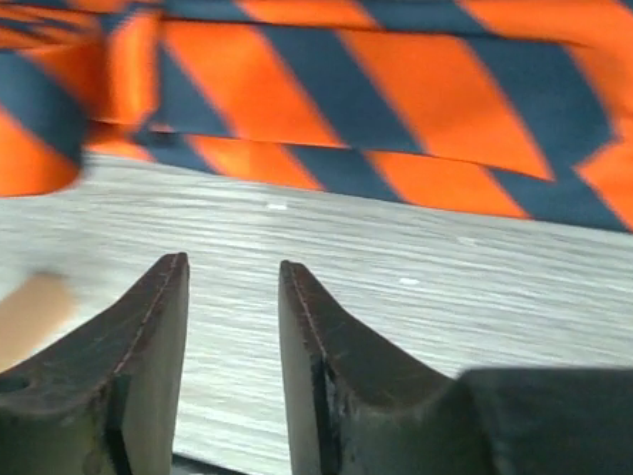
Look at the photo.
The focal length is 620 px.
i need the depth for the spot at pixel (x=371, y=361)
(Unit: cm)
Roughly 8.6 cm from the viewpoint.
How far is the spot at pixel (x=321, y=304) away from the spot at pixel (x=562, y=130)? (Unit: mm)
Approximately 89 mm.
